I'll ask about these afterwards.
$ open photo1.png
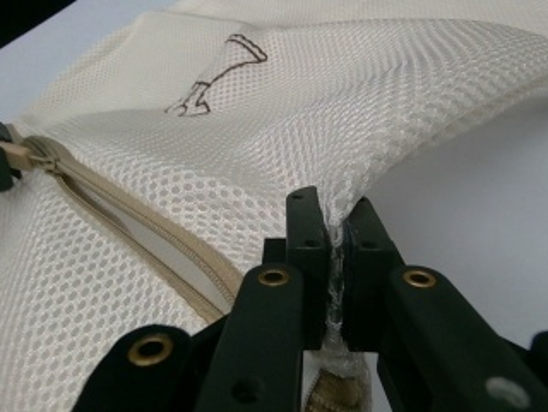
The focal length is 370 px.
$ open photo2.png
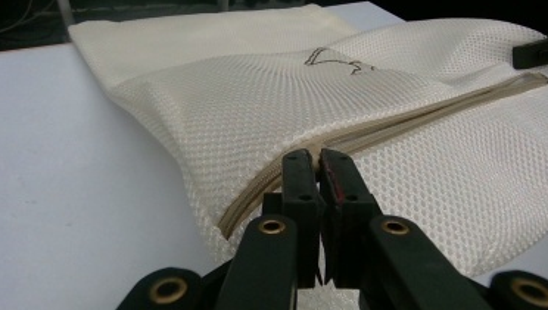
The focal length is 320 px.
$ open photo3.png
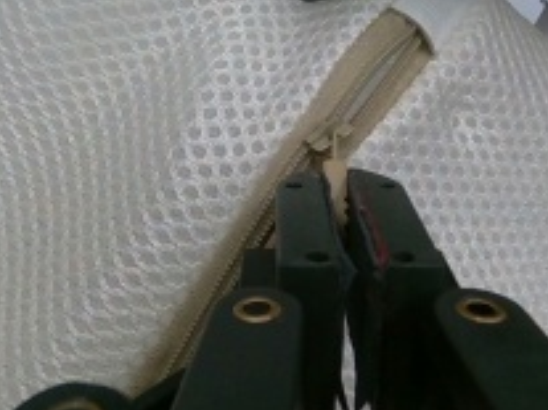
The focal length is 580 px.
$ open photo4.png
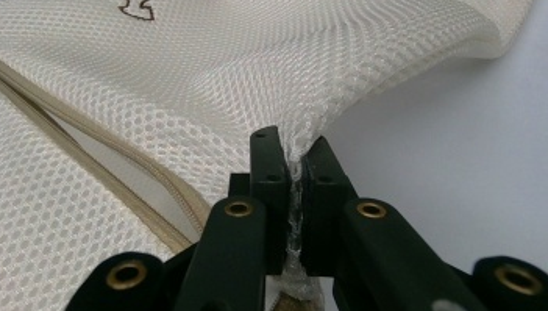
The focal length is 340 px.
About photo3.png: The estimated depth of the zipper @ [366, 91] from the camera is 14.2cm.
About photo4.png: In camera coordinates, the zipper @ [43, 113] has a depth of 18.1cm.
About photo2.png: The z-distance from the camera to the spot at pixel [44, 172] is 22.9cm.
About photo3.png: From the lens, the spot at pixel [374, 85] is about 14.4cm away.
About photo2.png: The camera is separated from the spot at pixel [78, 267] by 18.9cm.
